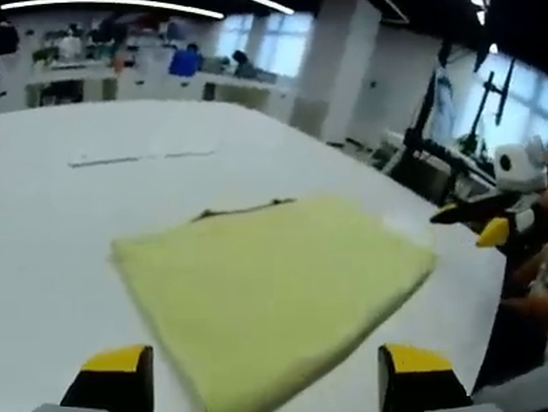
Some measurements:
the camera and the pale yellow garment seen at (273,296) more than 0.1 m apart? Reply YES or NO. YES
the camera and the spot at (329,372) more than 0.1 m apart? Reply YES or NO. YES
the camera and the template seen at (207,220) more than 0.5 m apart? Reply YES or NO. NO
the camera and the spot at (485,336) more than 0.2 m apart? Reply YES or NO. YES
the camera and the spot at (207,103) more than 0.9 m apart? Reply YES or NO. YES
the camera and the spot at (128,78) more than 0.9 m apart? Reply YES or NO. YES
